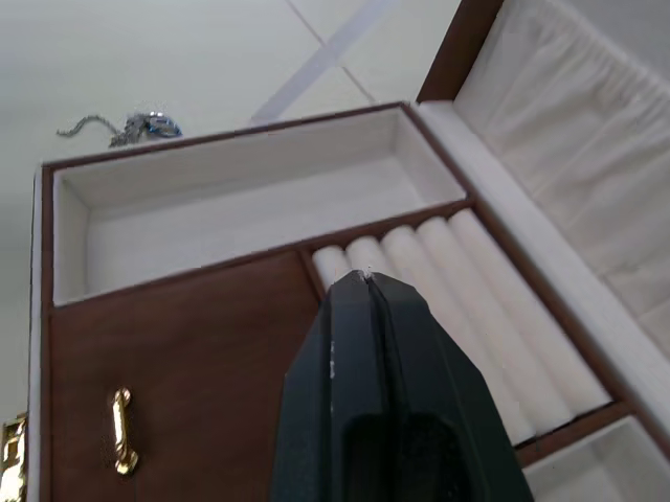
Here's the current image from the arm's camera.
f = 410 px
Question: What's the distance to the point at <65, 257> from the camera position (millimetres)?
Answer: 136 mm

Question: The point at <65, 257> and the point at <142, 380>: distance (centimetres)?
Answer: 5.8 cm

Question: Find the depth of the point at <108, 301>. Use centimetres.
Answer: 11.9 cm

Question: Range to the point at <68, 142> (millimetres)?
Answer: 232 mm

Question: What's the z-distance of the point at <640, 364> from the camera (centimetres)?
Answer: 12.9 cm

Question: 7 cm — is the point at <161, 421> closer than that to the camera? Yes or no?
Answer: no

